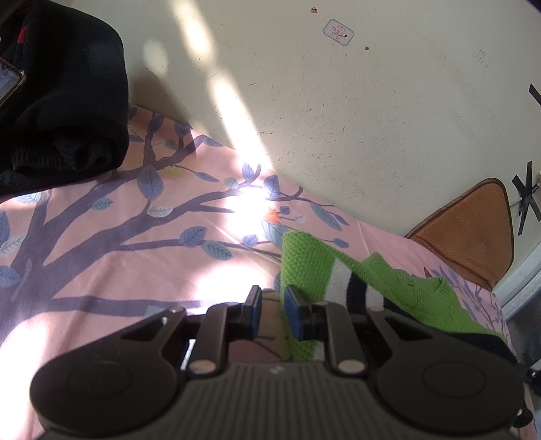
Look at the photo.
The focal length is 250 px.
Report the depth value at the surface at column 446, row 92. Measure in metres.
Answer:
around 0.247 metres
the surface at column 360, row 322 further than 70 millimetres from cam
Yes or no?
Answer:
yes
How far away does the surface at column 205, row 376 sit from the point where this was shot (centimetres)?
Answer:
around 5.9 centimetres
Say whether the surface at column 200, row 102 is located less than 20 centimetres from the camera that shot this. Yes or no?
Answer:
no
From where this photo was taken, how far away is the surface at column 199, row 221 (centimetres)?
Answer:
around 20.0 centimetres
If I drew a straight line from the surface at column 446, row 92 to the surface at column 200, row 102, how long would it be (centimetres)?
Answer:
around 33.1 centimetres
